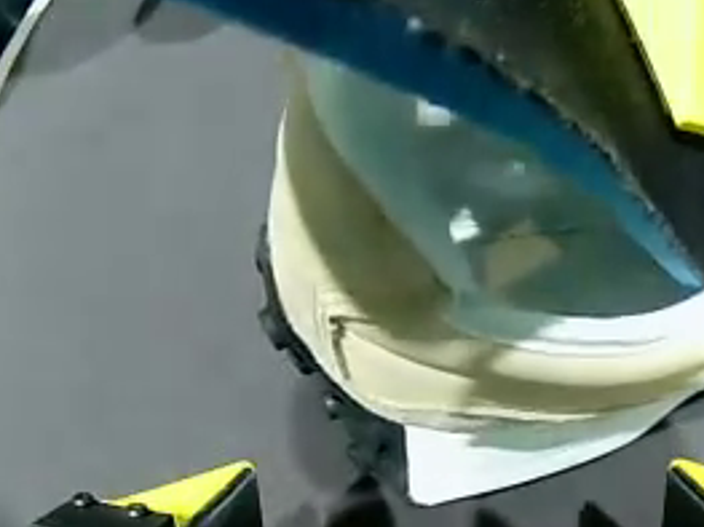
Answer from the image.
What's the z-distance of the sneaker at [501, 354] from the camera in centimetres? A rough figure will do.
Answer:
10 centimetres
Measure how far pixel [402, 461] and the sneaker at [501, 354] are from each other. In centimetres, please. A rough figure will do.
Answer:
8 centimetres
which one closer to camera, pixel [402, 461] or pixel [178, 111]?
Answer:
Pixel [402, 461]
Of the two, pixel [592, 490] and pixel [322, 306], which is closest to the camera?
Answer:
Pixel [322, 306]
